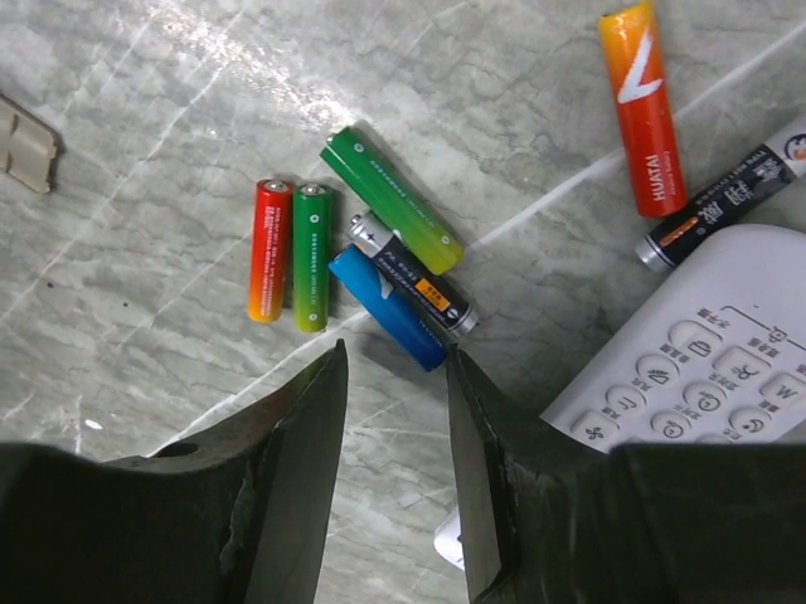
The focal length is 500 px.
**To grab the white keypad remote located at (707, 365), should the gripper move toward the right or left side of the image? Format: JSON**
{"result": "right"}

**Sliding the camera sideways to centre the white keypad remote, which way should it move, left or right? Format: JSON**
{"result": "right"}

